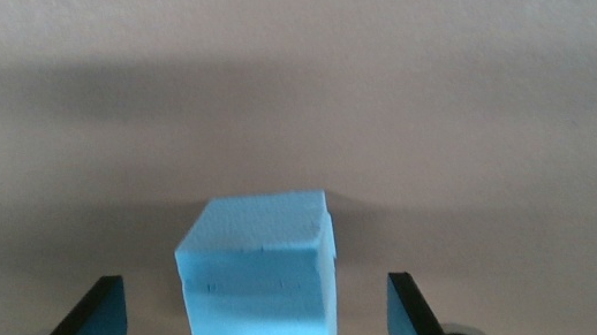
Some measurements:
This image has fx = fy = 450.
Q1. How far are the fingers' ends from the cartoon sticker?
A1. No cartoon sticker in this image

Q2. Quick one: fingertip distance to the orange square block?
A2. Not found

